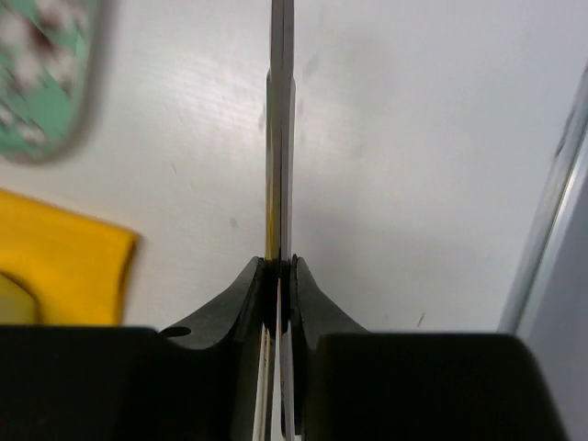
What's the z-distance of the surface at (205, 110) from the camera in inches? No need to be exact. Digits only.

9

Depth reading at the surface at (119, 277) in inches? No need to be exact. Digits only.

9

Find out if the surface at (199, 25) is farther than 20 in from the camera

Nope.

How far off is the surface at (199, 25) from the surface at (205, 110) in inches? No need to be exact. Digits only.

2

